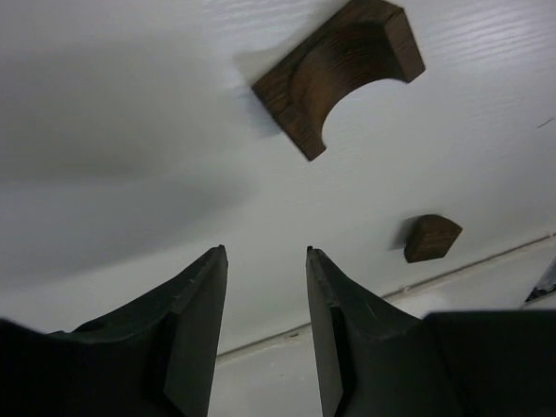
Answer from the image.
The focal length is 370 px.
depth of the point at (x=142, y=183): 6.6 inches
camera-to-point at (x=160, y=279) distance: 8.3 inches
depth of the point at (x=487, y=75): 7.7 inches
